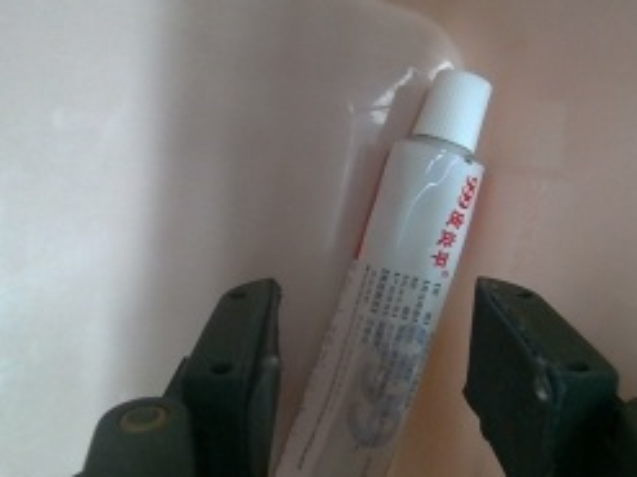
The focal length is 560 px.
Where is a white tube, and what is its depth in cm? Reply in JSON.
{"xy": [393, 315], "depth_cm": 13.0}
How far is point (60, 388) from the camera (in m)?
0.125
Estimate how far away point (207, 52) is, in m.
0.124
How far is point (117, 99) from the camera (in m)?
0.119
